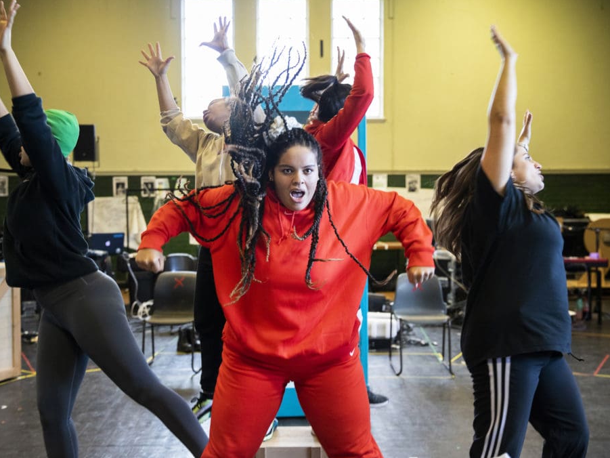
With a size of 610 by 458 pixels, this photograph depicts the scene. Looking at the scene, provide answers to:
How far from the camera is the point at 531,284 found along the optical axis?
182 centimetres

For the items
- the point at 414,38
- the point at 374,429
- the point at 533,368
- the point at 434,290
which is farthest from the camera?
the point at 414,38

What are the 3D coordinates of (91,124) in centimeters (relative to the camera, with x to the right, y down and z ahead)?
(-398, -195, 1028)

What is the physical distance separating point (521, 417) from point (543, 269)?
0.47 metres

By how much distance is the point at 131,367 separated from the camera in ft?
7.01

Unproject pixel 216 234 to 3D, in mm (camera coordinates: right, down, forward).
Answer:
(-308, 20, 1927)

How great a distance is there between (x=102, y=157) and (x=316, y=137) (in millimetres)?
9272

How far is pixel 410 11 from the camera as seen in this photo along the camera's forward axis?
10729 millimetres

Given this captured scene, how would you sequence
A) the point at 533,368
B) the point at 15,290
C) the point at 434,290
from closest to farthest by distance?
the point at 533,368 → the point at 15,290 → the point at 434,290

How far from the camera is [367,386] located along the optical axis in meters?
4.28

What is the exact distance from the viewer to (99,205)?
10.5 meters

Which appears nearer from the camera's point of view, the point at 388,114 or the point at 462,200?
the point at 462,200

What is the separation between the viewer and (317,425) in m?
1.81

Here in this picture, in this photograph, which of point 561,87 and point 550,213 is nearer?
point 550,213

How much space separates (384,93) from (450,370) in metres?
6.92

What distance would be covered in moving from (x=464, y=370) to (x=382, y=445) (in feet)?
6.38

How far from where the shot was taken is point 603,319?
7598mm

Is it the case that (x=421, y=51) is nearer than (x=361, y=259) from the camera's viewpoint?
No

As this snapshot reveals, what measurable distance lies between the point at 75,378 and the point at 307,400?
1.03 metres

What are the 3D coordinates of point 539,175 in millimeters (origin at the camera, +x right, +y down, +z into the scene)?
(853, -194, 2055)

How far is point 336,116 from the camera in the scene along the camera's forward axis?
229 cm

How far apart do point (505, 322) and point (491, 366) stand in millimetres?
148

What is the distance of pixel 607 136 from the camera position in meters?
10.9
